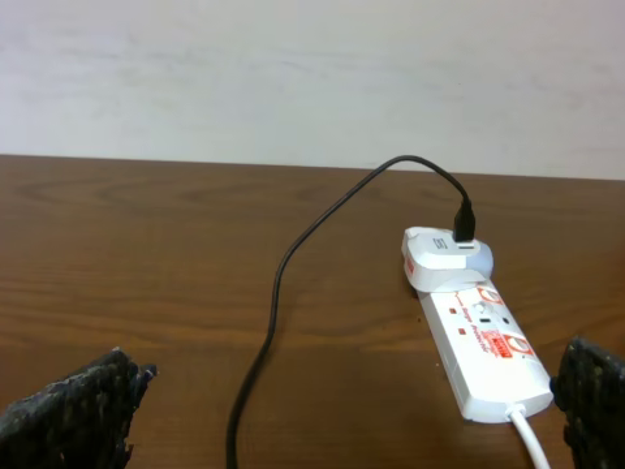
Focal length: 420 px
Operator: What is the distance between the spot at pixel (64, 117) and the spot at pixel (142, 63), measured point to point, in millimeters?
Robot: About 139 millimeters.
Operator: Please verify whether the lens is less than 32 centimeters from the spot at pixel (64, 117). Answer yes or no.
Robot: no
